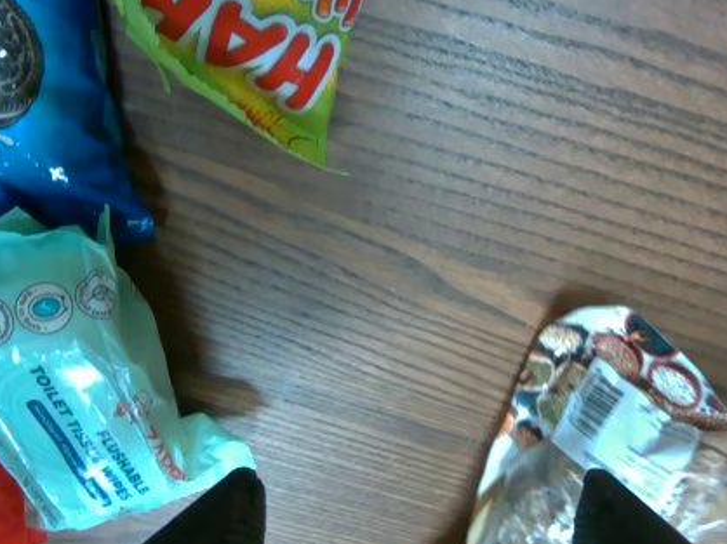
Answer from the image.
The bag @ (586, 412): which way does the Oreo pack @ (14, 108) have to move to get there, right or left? Right.
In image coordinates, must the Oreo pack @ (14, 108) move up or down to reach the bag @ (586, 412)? Down.
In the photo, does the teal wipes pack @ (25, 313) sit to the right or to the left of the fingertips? Left.
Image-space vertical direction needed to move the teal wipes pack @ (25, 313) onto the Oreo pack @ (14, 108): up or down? Up.
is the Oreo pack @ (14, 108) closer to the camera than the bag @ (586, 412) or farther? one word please Closer.
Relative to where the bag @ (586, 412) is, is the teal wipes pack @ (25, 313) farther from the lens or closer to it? Closer.
